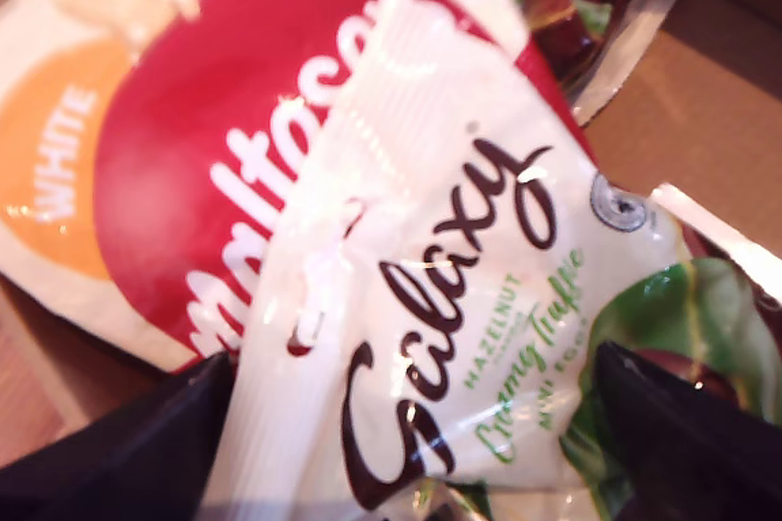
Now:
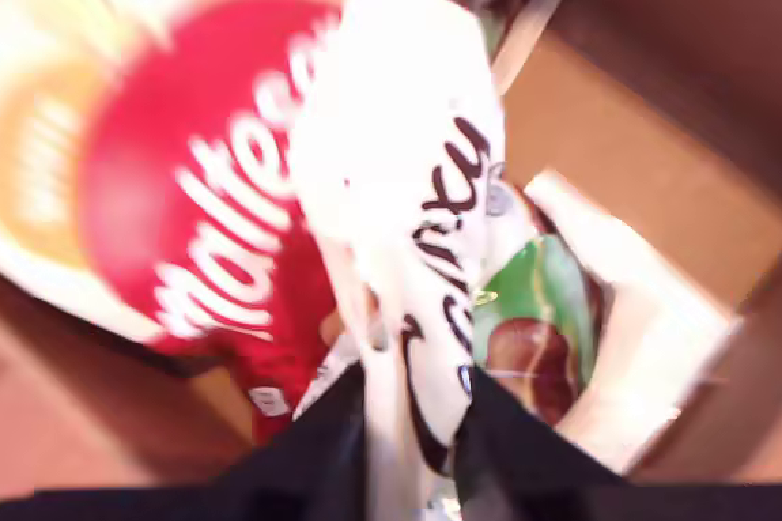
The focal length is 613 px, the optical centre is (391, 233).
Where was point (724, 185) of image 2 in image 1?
out of view
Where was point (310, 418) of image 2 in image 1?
on the gripper
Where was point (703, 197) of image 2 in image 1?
out of view
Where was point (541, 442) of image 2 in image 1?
on the gripper
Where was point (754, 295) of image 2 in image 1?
out of view
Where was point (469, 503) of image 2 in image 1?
on the gripper
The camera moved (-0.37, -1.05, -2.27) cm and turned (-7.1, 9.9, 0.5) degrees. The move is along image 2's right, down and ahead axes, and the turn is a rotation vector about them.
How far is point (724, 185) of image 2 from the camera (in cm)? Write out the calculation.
In image 1: out of view, so can't triangulate
Depth by eye ≈ 20.4 cm
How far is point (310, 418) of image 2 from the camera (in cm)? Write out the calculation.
In image 1: it moves with the camera, so can't triangulate
Depth by eye ≈ 9.8 cm
